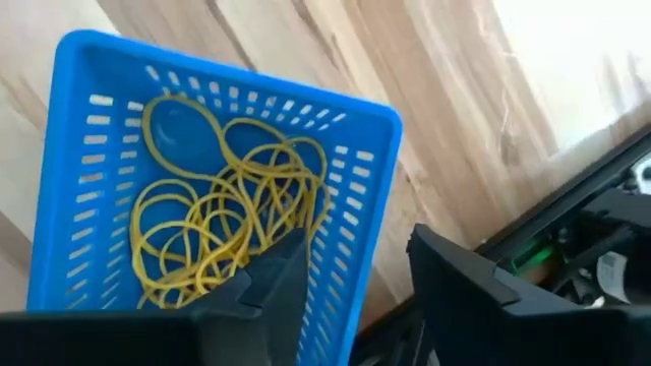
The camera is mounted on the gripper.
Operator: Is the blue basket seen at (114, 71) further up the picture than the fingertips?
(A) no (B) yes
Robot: (B)
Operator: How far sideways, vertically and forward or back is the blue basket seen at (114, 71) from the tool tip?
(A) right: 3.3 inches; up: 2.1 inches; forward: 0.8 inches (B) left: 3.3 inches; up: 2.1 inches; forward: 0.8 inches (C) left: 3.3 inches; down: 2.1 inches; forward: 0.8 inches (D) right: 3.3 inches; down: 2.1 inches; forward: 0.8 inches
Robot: (B)
